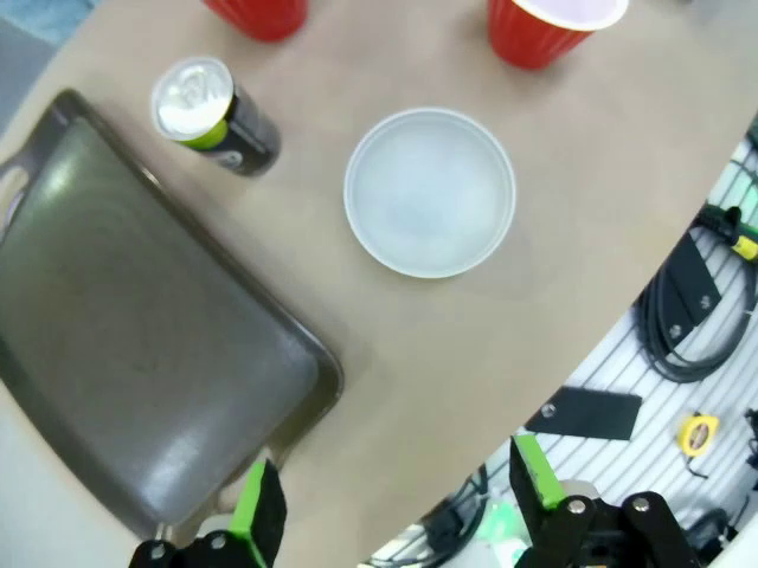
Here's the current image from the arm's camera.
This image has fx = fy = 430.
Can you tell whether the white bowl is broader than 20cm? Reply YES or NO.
NO.
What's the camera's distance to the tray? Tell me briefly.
The tray sits 30.4cm from the camera.
